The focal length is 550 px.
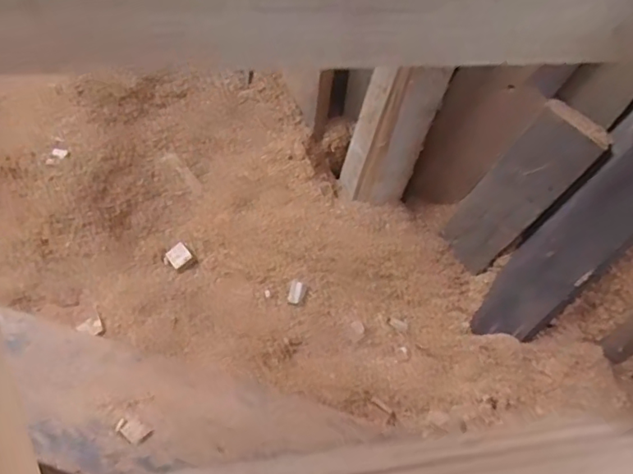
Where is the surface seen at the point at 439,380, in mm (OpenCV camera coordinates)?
(251, 293, 1129)

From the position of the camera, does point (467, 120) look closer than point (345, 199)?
Yes

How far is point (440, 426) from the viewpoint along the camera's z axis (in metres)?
1.072

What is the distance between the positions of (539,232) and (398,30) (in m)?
0.751

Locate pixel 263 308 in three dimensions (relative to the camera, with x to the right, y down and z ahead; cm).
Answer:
(-10.2, 13.9, 107.4)

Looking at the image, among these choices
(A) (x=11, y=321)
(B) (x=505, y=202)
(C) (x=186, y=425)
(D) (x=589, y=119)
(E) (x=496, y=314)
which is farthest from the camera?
(E) (x=496, y=314)

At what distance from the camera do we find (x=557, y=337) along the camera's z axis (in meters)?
1.209

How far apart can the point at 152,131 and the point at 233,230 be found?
0.296m

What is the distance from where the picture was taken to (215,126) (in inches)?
46.49

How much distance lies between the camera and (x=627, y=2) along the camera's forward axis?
0.404 metres

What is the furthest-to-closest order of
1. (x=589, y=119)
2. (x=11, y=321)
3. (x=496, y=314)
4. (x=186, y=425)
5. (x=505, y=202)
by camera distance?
(x=496, y=314) > (x=505, y=202) > (x=589, y=119) > (x=11, y=321) > (x=186, y=425)

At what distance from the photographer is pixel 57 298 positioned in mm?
1104

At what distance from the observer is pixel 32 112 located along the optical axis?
1.145 meters

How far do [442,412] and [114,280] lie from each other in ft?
2.252

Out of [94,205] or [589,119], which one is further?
[94,205]

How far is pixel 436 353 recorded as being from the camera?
1152 millimetres

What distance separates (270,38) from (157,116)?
87.8 centimetres

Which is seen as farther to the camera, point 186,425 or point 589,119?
point 589,119

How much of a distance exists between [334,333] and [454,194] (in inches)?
14.25

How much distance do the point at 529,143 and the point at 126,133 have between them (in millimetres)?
802

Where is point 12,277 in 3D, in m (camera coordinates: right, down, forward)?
(-0.653, 0.087, 1.192)

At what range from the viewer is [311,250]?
110.0 centimetres

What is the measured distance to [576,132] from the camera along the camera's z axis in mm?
926
